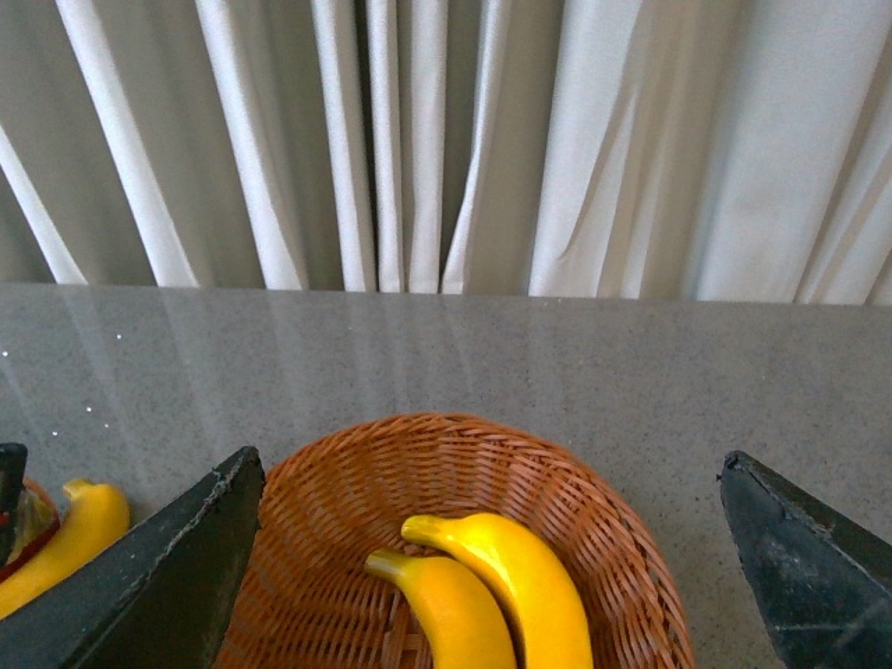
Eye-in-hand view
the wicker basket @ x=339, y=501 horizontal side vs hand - left
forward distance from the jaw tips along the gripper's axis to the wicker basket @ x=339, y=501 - 6.6 in
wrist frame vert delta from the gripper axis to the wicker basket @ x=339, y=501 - 7.3 in down
